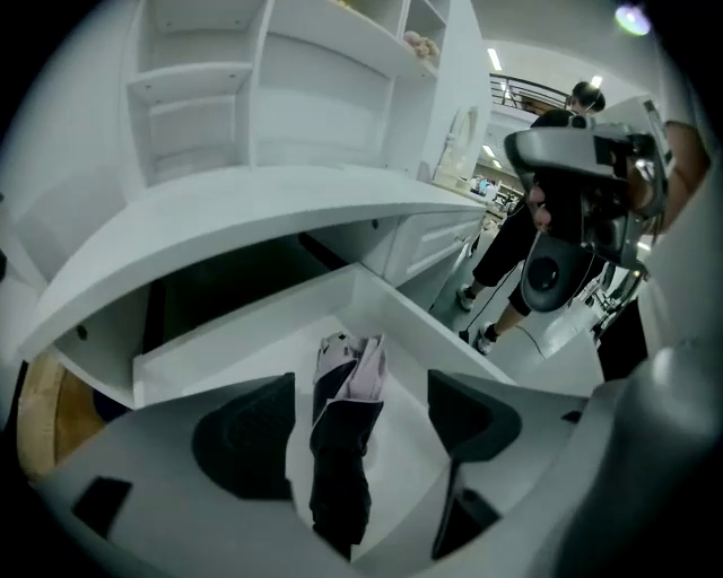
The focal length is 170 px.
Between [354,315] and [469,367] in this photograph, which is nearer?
[469,367]

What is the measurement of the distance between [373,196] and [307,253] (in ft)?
0.963

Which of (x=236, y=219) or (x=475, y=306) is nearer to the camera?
(x=236, y=219)

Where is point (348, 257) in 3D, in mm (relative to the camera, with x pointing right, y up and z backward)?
(-27, 62, -332)

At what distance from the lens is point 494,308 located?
1.425 m

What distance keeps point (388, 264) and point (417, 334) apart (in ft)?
0.386

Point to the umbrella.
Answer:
(342, 435)

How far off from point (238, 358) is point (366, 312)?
220 millimetres

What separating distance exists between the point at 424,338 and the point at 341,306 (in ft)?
0.525

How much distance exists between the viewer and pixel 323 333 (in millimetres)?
277

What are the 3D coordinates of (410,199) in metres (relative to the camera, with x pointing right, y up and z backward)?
(0.067, 0.126, -0.216)

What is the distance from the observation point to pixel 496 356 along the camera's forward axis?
3.429 ft

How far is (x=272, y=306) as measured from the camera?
0.676 feet

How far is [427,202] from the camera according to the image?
8.83 inches

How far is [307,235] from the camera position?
16.99 inches

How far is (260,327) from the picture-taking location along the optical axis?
209 mm

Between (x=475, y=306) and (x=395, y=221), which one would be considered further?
(x=475, y=306)

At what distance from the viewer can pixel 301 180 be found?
22.5 centimetres
